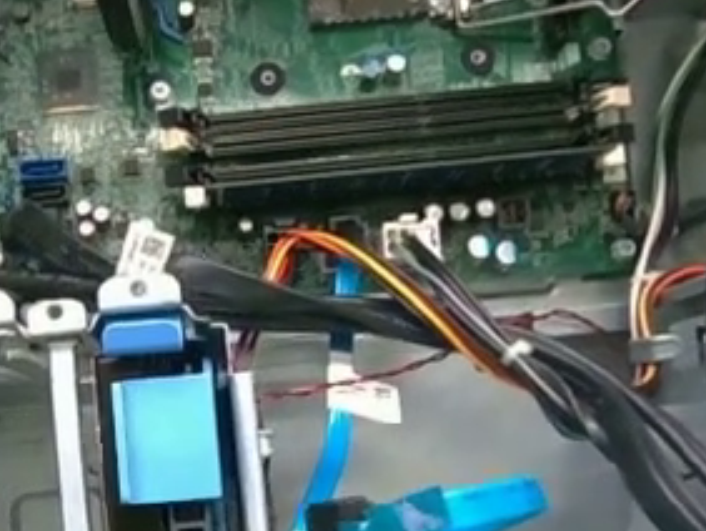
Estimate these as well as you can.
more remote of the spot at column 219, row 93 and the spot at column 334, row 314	spot at column 219, row 93
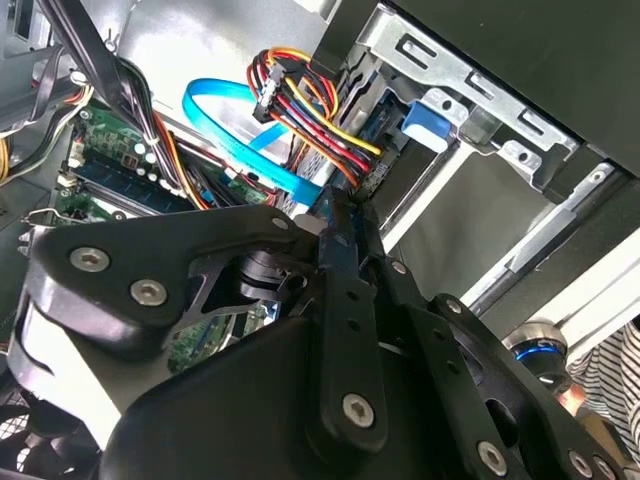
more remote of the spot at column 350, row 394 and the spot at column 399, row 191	spot at column 399, row 191
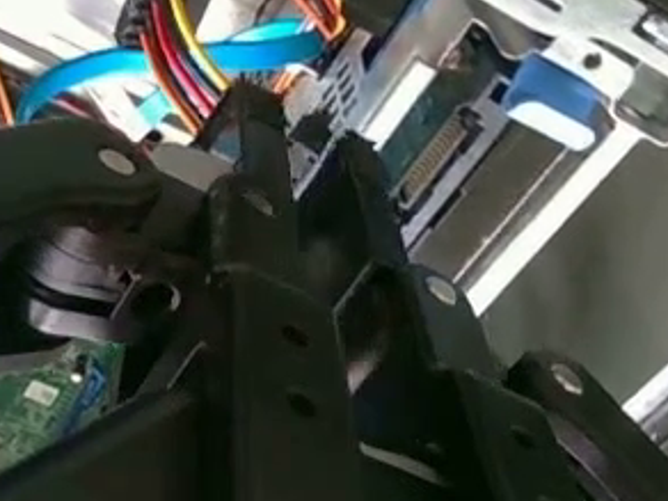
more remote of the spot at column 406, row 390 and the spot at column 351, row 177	spot at column 351, row 177
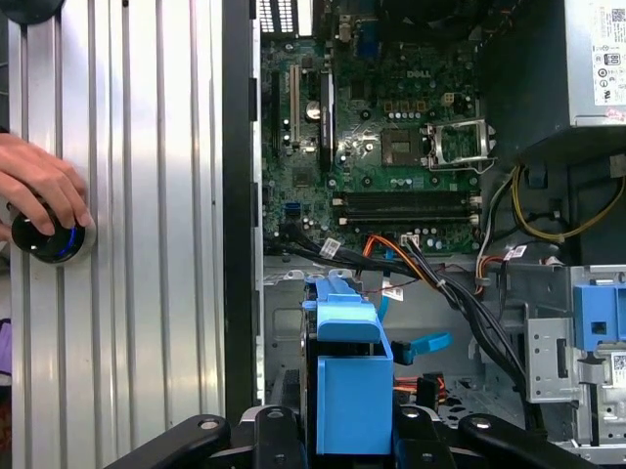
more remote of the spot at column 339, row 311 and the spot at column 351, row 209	spot at column 351, row 209
